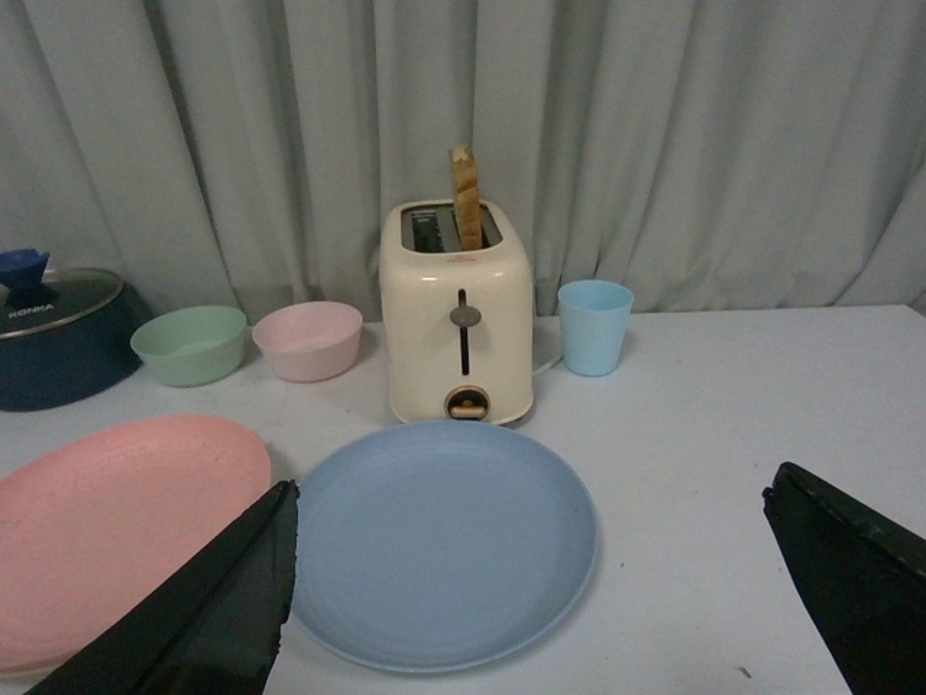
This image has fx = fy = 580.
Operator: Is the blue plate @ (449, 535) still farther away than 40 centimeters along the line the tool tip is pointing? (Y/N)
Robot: N
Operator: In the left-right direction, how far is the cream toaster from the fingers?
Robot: 1.4 centimeters to the left
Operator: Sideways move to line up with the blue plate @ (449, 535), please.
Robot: 2.0 centimeters to the left
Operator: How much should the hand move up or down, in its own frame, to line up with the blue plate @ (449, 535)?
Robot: 26.1 centimeters down
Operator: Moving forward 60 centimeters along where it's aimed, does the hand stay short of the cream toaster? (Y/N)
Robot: N
